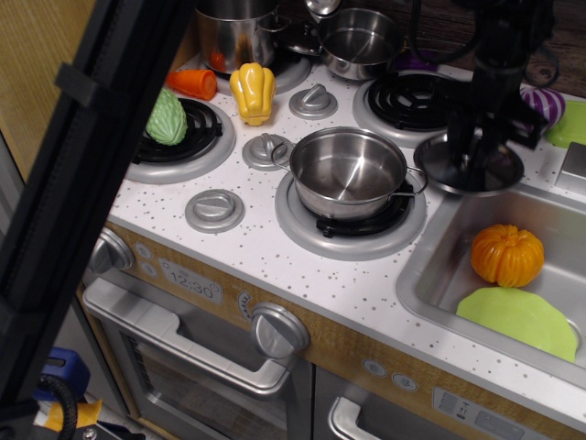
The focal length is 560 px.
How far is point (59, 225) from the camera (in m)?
0.174
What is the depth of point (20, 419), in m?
0.198
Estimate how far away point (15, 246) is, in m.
0.181
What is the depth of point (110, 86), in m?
0.164
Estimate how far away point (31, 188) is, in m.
0.178
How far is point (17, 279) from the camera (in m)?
0.179
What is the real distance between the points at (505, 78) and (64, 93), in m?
0.358
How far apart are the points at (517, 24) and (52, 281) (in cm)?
36.3
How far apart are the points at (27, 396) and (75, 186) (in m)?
0.084
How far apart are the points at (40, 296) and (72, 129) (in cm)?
5.6
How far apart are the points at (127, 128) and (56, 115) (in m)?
0.022
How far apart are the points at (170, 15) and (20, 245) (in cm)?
8.7
